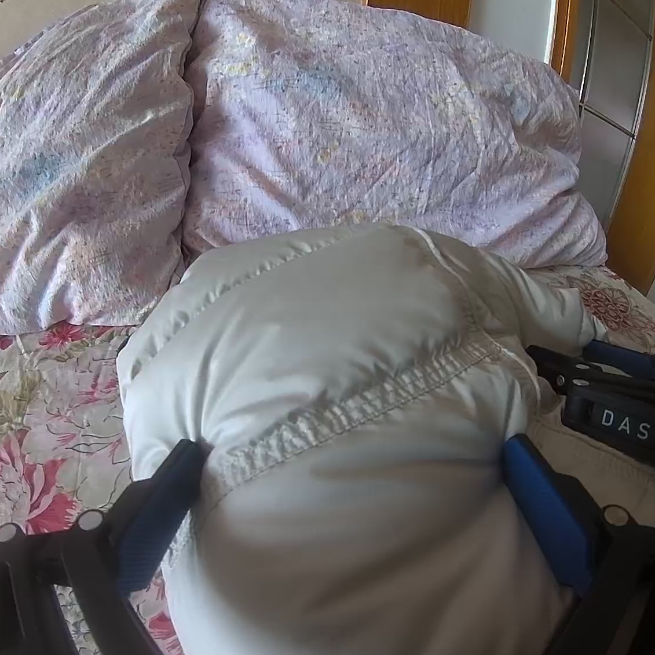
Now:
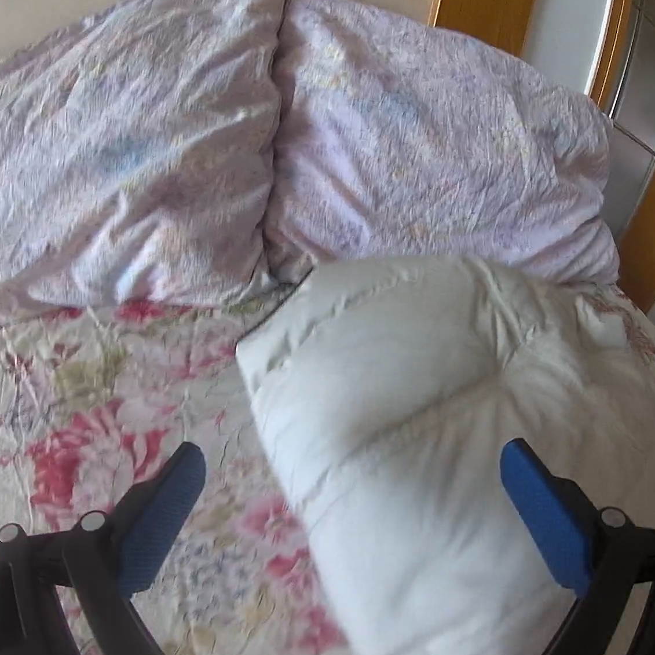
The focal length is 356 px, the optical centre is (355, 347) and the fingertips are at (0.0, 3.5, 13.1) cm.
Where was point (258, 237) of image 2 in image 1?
[174, 244]
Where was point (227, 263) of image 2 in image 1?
[138, 274]
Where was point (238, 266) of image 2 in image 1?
[151, 277]
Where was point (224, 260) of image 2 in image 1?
[135, 271]
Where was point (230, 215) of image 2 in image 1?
[140, 222]
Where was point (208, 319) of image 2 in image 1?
[122, 338]
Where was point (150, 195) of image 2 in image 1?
[60, 210]
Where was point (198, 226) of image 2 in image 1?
[106, 238]
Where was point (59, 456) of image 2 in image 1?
out of view
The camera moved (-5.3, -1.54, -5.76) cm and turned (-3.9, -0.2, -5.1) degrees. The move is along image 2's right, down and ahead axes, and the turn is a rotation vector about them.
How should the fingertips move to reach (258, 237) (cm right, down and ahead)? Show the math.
In image 1: (174, 244)
Lens distortion: too large to triangulate
Depth by eye ≈ 32.3 cm
Right of the camera ≈ -9.4 cm
Down from the camera ≈ -10.6 cm
From the fingertips = (right, down, depth) - fingertips = (-9.4, -10.6, 32.3) - (0.0, 3.5, 13.1) = (-9.4, -14.1, 19.2) cm
If I closed now, would that point be between the fingertips? no
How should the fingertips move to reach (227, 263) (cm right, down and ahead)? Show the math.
In image 1: (138, 274)
Lens distortion: too large to triangulate
Depth by eye ≈ 30.0 cm
Right of the camera ≈ -11.5 cm
Down from the camera ≈ -7.6 cm
From the fingertips = (right, down, depth) - fingertips = (-11.5, -7.6, 30.0) - (0.0, 3.5, 13.1) = (-11.5, -11.1, 16.9) cm
If I closed now, would that point be between the fingertips? no
